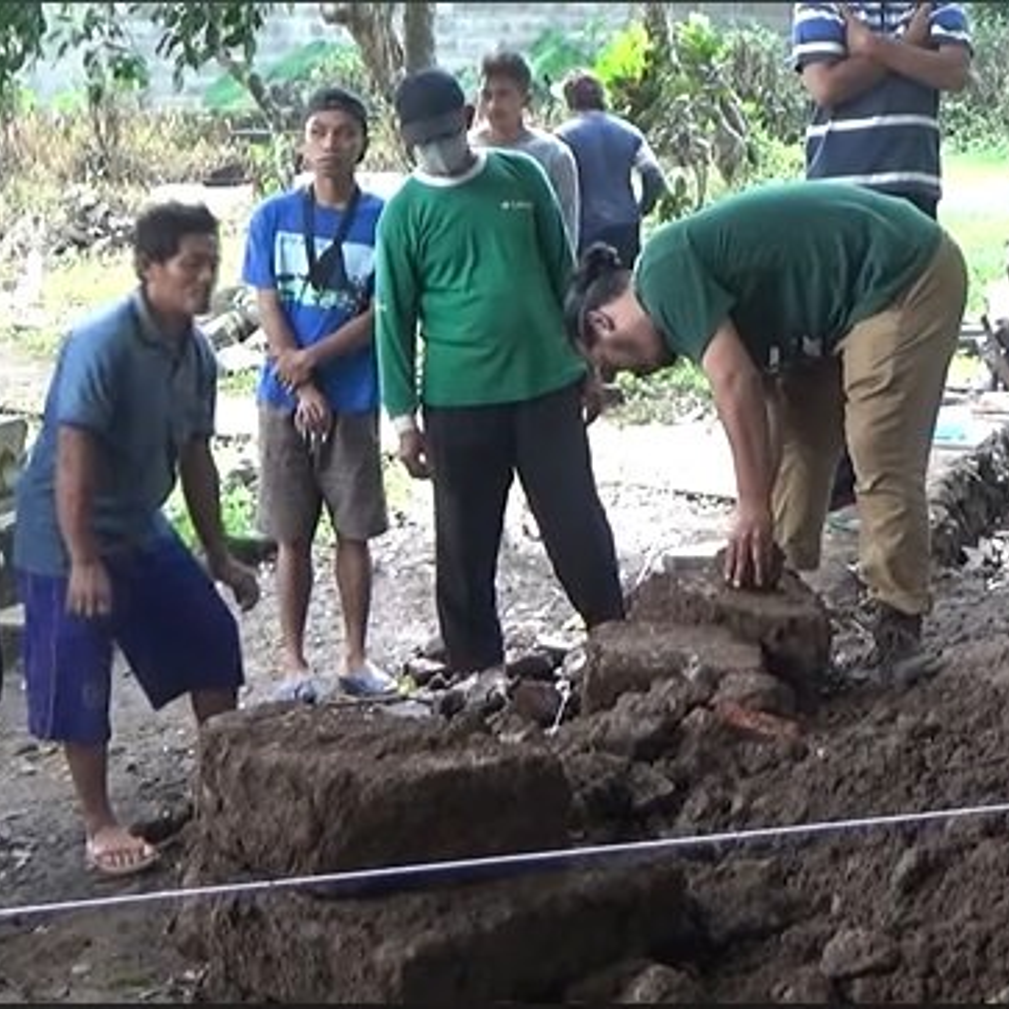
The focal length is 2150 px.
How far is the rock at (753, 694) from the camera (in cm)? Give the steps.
Edge pixels: (717, 686), (794, 700)
Physical span ≈ 14.8 cm
Span in pixels = √((794 - 717)² + (700 - 686)²) = 78 px
Depth = focal length × physical span / span in pixels = 2150 × 14.8 / 78 = 407.9 cm
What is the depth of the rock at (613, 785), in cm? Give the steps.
Edge pixels: (570, 784), (676, 784)
Physical span ≈ 18.9 cm
Span in pixels = 676 - 570 = 106 px
Depth = focal length × physical span / span in pixels = 2150 × 18.9 / 106 = 383.3 cm
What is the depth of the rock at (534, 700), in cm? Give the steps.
Edge pixels: (508, 699), (566, 699)
Physical span ≈ 12.1 cm
Span in pixels = 566 - 508 = 58 px
Depth = focal length × physical span / span in pixels = 2150 × 12.1 / 58 = 448.5 cm
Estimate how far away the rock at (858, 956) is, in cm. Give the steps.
Edge pixels: (819, 964), (896, 948)
Physical span ≈ 11.7 cm
Span in pixels = √((896 - 819)² + (964 - 948)²) = 79 px
Depth = focal length × physical span / span in pixels = 2150 × 11.7 / 79 = 318.4 cm
